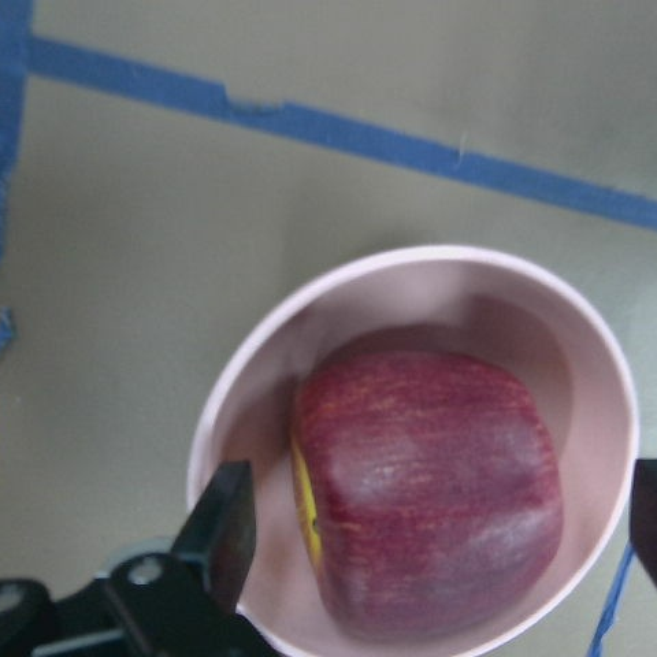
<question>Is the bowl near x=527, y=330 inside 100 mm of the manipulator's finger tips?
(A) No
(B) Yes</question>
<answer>(B) Yes</answer>
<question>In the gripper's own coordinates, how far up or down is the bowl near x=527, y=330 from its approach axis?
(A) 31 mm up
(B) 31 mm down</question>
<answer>(A) 31 mm up</answer>
